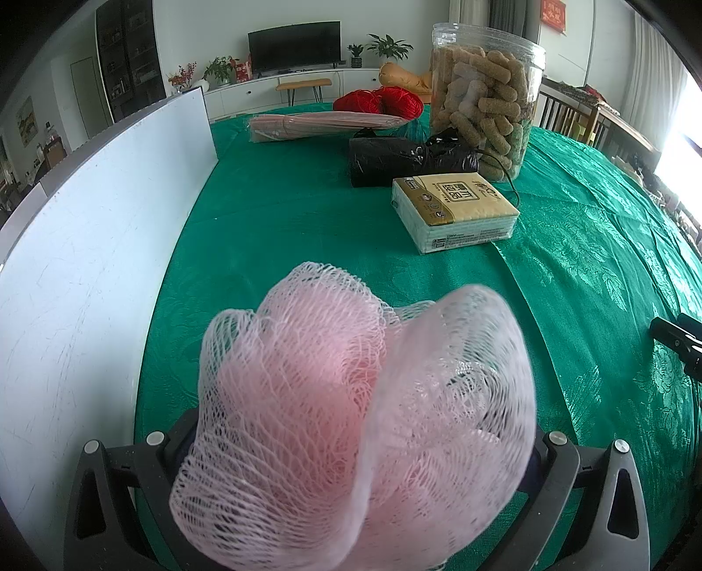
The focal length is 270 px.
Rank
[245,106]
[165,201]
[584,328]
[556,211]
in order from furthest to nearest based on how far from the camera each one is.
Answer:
1. [245,106]
2. [556,211]
3. [165,201]
4. [584,328]

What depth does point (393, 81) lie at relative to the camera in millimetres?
1384

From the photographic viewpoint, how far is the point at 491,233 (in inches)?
6.47

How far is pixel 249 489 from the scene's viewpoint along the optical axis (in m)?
0.06

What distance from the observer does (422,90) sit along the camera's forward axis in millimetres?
1342

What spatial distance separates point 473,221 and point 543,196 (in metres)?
0.15

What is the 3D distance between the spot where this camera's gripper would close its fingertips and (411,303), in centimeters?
4.7

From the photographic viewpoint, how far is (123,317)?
10.7 centimetres

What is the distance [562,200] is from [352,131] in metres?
0.24

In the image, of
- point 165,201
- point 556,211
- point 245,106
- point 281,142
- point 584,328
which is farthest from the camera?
point 245,106

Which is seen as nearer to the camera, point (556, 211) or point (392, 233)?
point (392, 233)

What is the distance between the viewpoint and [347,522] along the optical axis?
0.06 meters

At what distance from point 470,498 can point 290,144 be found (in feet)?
1.13

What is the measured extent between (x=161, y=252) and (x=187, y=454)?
14.6 cm

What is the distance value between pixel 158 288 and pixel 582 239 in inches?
13.89

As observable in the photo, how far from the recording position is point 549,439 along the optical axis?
0.227ft

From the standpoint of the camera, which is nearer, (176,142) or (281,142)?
(176,142)

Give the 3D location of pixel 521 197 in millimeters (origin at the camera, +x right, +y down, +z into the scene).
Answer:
(162, -101, 214)

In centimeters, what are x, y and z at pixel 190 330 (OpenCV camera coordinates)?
(-9.3, 1.6, 13.2)

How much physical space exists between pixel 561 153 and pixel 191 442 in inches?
24.48

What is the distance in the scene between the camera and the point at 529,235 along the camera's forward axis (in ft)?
0.59

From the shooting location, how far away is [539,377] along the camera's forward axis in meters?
0.11

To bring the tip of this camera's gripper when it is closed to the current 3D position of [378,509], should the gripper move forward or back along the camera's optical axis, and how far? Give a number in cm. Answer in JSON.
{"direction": "back", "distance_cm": 6.2}

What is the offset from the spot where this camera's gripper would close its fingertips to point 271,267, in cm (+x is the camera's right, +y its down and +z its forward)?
(-5.0, -5.5, 2.7)

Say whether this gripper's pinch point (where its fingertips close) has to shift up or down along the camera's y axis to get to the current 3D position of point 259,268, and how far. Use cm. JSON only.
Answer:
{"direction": "up", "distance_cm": 5.5}

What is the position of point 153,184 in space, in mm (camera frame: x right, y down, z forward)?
(-141, -82, 138)

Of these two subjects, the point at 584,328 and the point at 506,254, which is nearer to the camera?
the point at 584,328
